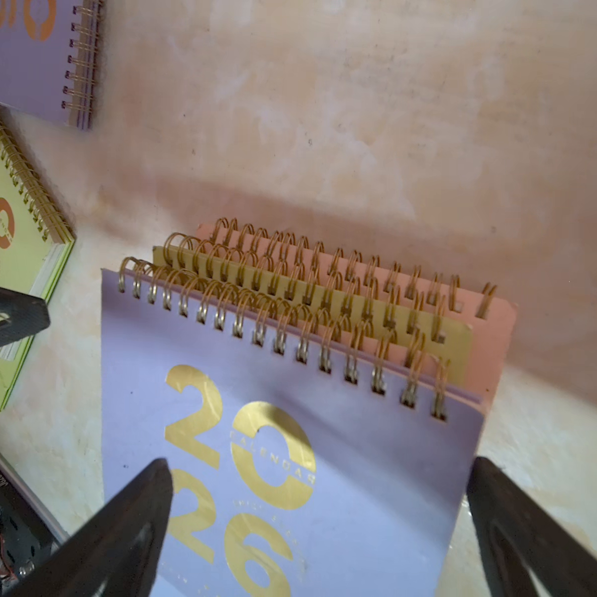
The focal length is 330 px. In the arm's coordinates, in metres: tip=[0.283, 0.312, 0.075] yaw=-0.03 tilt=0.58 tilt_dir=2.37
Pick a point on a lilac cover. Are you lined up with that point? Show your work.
Lilac cover: pixel (368, 533)
Going straight down, the gripper lands at: (333, 458)
Gap right in the image ~ 0.012 m
Gap up in the image ~ -0.021 m
Image right, in the arm's axes = (cos(yaw), sin(yaw)) = (cos(-0.03), sin(-0.03)) = (1.000, -0.030)
Image up, in the arm's axes = (-sin(yaw), cos(yaw)) = (0.030, 1.000)
Move = gap right * image right + gap up * image up = 0.012 * (1.000, -0.030) + (-0.021) * (0.030, 1.000) = (0.011, -0.021) m
New position = tip + move = (0.283, 0.312) + (0.011, -0.021) = (0.294, 0.291) m
Length of the move = sqrt(0.011**2 + (-0.021)**2) = 0.024 m
Lined up (within 0.02 m)? 0.024 >= 0.02, so no
